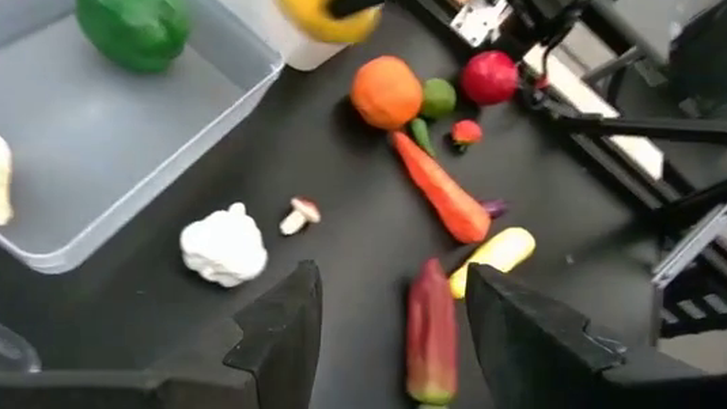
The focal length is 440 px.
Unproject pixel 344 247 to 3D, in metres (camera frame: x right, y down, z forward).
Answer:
(-0.018, 0.041, 0.414)

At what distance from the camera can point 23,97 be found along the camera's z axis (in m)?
0.336

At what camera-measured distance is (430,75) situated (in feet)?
1.912

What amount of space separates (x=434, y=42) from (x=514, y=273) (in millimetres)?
335

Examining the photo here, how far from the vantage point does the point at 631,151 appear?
0.727 metres

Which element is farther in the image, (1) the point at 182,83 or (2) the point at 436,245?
(2) the point at 436,245

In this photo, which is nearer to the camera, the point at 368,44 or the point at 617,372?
the point at 617,372

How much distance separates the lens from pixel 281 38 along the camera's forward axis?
45.2cm

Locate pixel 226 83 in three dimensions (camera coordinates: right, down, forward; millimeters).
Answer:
(-135, -119, 429)

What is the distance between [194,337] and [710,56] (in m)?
1.942

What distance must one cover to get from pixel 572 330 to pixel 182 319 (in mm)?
313

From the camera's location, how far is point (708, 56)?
1569 mm

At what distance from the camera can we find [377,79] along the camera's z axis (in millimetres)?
449

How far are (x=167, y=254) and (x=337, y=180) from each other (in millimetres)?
176

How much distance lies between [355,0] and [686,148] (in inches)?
63.56

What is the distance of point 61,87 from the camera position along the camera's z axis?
0.353 meters

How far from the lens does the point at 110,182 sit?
0.341m

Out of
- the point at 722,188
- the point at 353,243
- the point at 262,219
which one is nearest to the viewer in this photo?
the point at 262,219

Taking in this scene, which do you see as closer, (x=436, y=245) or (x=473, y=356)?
(x=473, y=356)

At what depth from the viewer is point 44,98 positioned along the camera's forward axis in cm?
34.3

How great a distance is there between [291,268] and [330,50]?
24.6 centimetres

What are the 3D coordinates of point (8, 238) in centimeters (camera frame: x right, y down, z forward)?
(-24.4, 2.3, 29.5)

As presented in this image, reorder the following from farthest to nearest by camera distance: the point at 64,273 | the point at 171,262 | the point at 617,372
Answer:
1. the point at 171,262
2. the point at 64,273
3. the point at 617,372
